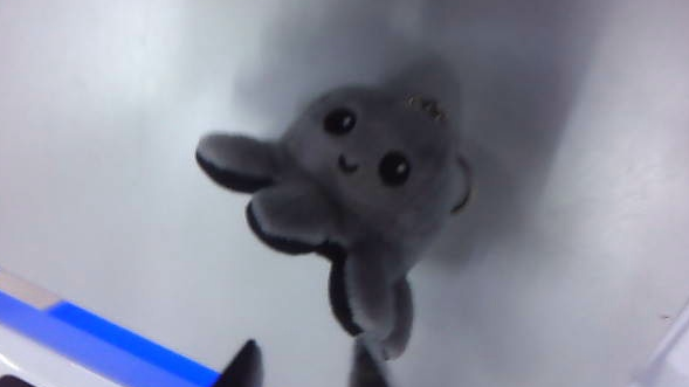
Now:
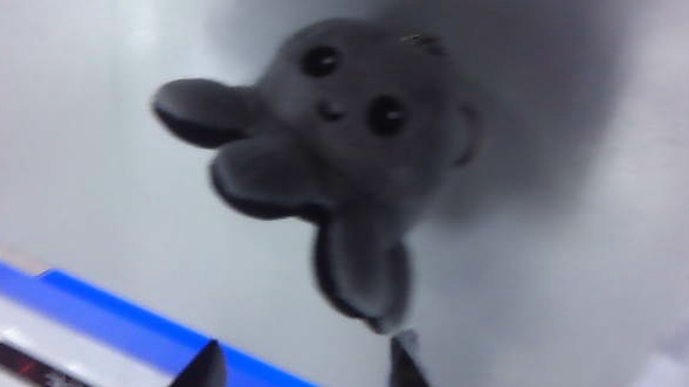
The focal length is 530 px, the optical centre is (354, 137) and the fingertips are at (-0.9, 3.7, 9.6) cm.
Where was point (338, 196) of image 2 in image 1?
[353, 236]
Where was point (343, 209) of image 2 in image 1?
[356, 248]
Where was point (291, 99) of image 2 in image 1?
[315, 153]
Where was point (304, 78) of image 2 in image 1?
[326, 136]
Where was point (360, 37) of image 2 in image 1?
[374, 102]
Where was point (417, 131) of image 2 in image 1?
[420, 182]
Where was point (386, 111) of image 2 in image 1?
[395, 165]
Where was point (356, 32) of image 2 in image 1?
[370, 97]
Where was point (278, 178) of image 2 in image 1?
[304, 220]
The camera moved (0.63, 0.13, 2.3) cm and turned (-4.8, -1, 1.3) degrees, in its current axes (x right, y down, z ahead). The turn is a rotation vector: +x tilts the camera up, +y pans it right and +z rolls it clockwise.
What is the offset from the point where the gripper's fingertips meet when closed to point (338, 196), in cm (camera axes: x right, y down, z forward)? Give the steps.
In image 1: (353, 236)
Lens distortion: small
Corrected for the turn = (353, 236) rotated by (4.8, 1, -1.3) degrees = (364, 191)
Shift in x = 364 - 338 = 26 px
Pixels from centre = 364 - 354 = 10 px
Depth = (focal length * move right - pixels from centre * move ahead) / shift = (530 * 0.63 - 10 * 2.3) / 26 = (333.9 - 23) / 26 = 310.9 / 26 = 12.0 cm
Right of the camera = (x - centre x) * depth / focal length = (338 - 354) * 12.0 / 530 = -0.4 cm
Down from the camera = (y - centre y) * depth / focal length = (196 - 137) * 12.0 / 530 = 1.3 cm
Offset = (right, down, depth) - fingertips = (-0.4, 1.3, 12.0) - (-0.9, 3.7, 9.6) = (0.5, -2.4, 2.4) cm
Between the fingers? no
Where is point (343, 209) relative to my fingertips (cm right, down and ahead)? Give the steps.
In image 1: (356, 248)
Lens distortion: small
Corrected for the turn = (356, 248) rotated by (4.8, 1, -1.3) degrees = (367, 202)
Shift in x = 367 - 343 = 24 px
Pixels from centre = 367 - 354 = 13 px
Depth = (focal length * move right - pixels from centre * move ahead) / shift = (530 * 0.63 - 13 * 2.3) / 24 = (333.9 - 29.9) / 24 = 304 / 24 = 12.7 cm
Right of the camera = (x - centre x) * depth / focal length = (343 - 354) * 12.7 / 530 = -0.3 cm
Down from the camera = (y - centre y) * depth / focal length = (209 - 137) * 12.7 / 530 = 1.7 cm
Offset = (right, down, depth) - fingertips = (-0.3, 1.7, 12.7) - (-0.9, 3.7, 9.6) = (0.6, -2.0, 3.1) cm
Between the fingers? no
